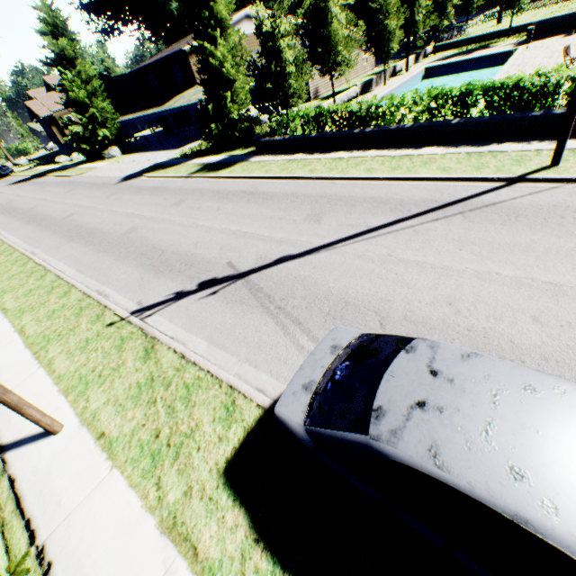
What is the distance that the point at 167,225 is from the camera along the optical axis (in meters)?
12.2

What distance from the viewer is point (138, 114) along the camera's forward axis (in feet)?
103

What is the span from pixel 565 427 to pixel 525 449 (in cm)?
38

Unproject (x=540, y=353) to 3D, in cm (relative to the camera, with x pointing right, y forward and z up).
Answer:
(378, 431, -98)

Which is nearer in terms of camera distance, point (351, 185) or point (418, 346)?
point (418, 346)

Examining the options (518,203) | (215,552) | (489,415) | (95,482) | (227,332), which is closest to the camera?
(489,415)

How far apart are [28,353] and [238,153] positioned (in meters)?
16.4

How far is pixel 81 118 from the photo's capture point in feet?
110

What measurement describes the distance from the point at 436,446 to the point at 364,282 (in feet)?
14.6

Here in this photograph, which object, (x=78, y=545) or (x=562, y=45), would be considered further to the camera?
(x=562, y=45)

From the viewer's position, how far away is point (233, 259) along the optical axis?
8641 mm

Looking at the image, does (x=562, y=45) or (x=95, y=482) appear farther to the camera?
(x=562, y=45)

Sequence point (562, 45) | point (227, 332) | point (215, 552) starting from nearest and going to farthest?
point (215, 552) < point (227, 332) < point (562, 45)

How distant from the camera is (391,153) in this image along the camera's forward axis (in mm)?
12062

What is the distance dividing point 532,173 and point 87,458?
12.3m

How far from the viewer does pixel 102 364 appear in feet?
20.7

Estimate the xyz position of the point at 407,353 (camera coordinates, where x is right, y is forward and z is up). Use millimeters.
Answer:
(1268, 3062, -694)

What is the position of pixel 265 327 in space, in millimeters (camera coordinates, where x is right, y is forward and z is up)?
(-490, 6152, -836)

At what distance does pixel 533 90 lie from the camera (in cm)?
1032

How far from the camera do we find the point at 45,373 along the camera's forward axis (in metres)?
6.55

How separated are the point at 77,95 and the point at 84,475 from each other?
4127 centimetres

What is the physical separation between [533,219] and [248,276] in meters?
6.99

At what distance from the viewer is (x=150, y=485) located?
4105 mm
